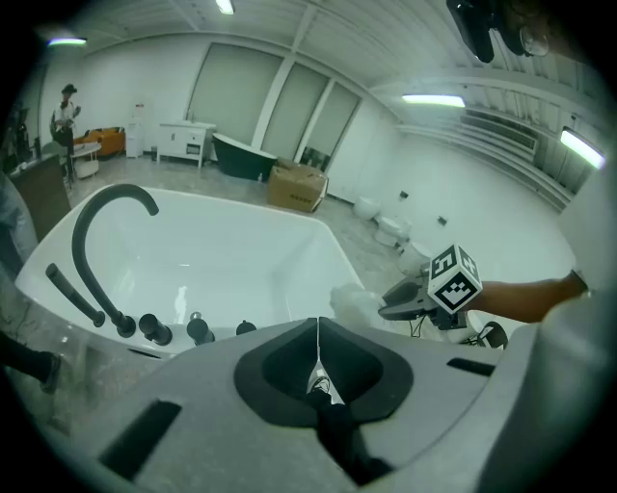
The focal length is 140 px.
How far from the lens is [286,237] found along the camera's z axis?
938 millimetres

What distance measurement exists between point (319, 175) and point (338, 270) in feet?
5.853

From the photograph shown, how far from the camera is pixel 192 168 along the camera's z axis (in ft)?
6.859

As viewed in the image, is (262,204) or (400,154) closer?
(262,204)

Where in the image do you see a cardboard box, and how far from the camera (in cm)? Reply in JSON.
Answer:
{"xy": [297, 186], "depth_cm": 205.0}

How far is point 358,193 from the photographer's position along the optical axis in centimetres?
386.4

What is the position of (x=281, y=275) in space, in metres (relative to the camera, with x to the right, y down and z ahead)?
(-0.224, 0.218, 1.030)

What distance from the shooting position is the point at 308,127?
2.717 meters

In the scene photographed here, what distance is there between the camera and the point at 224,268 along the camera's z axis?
0.873 metres

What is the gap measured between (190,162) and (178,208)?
2.933 meters

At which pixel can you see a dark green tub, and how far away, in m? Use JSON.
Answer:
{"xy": [239, 157], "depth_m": 2.214}

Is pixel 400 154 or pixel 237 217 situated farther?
pixel 400 154

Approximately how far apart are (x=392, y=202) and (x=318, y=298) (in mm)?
3438

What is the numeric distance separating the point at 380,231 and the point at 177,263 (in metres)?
3.004

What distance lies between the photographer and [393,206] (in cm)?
325.1

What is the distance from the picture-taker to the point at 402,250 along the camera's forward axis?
2823 millimetres

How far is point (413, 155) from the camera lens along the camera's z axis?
9.152 ft

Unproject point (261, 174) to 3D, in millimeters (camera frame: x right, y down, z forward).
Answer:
(-985, -1374, 2564)

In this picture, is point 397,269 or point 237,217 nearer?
point 237,217
